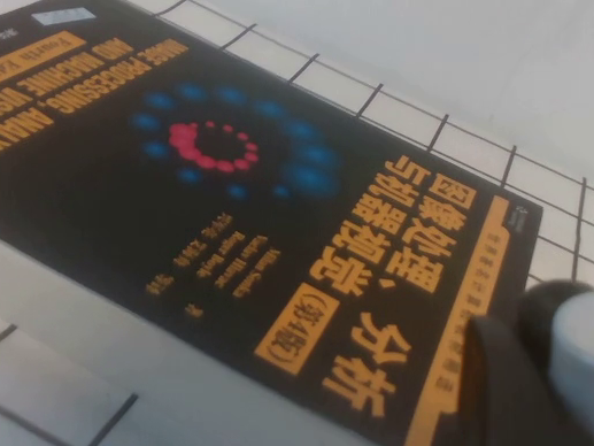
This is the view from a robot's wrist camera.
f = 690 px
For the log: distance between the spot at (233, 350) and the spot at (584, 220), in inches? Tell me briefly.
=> About 10.7 in, straight-line.
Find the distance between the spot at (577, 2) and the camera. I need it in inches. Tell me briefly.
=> Close to 16.0 in.
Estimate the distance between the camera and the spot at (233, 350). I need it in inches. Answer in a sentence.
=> That's 8.3 in.
